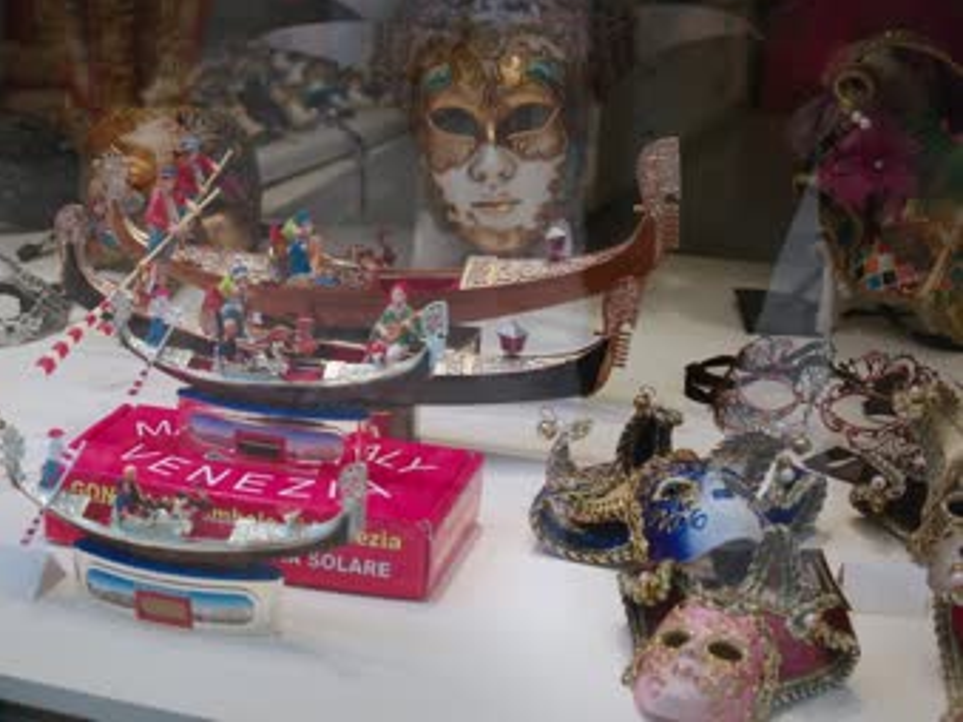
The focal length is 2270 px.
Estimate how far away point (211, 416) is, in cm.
112.2
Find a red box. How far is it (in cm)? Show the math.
Position in the image: (240, 484)
Endpoints: (75, 444), (472, 535)
Span in pixels = √((472 - 75)² + (535 - 444)²) = 407 px
Real span ≈ 19.4 cm
Depth = focal length × real span / span in pixels = 2270 × 19.4 / 407 = 108.2 cm
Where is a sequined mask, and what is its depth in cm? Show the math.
Position in the image: (668, 496)
Endpoints: (532, 507), (825, 484)
Span in pixels = √((825 - 532)² + (507 - 484)²) = 294 px
Real span ≈ 13.7 cm
Depth = focal length × real span / span in pixels = 2270 × 13.7 / 294 = 105.8 cm
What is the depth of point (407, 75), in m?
1.362
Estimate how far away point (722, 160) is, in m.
1.304
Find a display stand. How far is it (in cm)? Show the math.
Position in the image: (183, 592)
Endpoints: (78, 572), (276, 609)
Span in pixels = √((276 - 78)² + (609 - 572)²) = 201 px
Real span ≈ 9.2 cm
Depth = focal length × real span / span in pixels = 2270 × 9.2 / 201 = 103.9 cm
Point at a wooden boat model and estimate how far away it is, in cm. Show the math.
Position in the image: (450, 288)
Endpoints: (69, 254), (671, 243)
Span in pixels = √((671 - 69)² + (254 - 243)²) = 602 px
Real span ≈ 32.4 cm
Depth = focal length × real span / span in pixels = 2270 × 32.4 / 602 = 122.2 cm
